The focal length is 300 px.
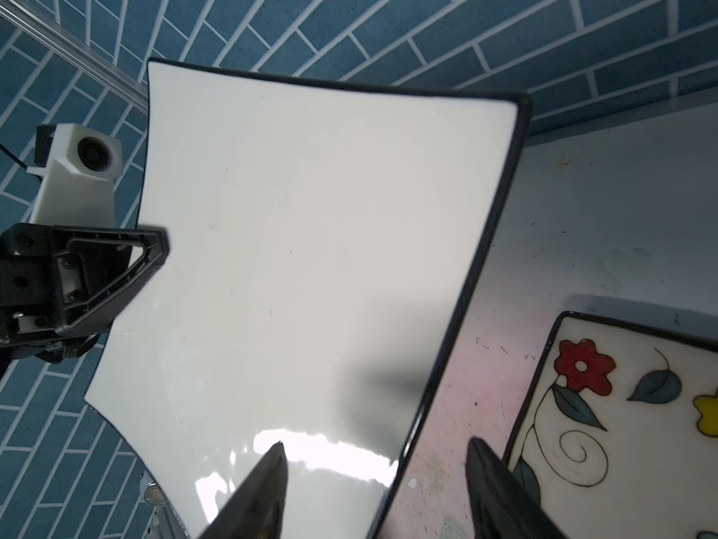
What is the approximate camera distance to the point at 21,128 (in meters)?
0.541

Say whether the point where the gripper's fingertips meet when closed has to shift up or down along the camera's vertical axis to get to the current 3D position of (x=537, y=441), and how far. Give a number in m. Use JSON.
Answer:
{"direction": "down", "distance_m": 0.076}

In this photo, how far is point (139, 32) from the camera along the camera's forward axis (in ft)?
1.625

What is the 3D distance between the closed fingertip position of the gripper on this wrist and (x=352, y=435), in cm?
2.4

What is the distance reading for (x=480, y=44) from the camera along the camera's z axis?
331 mm

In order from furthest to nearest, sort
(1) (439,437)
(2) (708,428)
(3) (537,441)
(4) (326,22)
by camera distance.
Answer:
(4) (326,22) → (1) (439,437) → (3) (537,441) → (2) (708,428)

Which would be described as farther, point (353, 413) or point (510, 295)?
point (510, 295)

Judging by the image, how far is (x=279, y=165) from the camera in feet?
0.440

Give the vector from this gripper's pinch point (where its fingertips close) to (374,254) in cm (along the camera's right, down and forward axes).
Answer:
(0.2, -5.8, 1.3)

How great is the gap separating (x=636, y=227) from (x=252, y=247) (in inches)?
13.05

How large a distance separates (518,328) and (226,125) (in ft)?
0.991

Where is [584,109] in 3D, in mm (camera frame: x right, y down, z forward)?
(270, -177, 357)

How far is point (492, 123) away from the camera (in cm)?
8.1

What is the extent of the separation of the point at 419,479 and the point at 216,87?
360 millimetres

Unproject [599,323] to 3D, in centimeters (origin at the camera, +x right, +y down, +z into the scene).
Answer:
(19.7, 4.1, 24.0)

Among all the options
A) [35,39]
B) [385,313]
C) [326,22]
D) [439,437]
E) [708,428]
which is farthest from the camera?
[35,39]

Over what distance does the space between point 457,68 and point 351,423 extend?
1.287 feet

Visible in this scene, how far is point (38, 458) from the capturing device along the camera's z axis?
0.559 meters

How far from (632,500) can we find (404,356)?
22.3 cm

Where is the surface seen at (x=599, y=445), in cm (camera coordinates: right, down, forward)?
(17.7, 12.1, 21.4)

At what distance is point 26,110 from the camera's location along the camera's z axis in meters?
0.545

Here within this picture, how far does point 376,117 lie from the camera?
10.2 cm

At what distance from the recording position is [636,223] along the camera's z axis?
27.2cm

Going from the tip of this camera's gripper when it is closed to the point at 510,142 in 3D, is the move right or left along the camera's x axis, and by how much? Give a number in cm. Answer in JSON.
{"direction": "right", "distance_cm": 3.6}

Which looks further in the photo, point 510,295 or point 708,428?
point 510,295

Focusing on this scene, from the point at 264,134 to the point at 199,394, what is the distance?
0.135m

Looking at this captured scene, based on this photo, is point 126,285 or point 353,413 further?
point 126,285
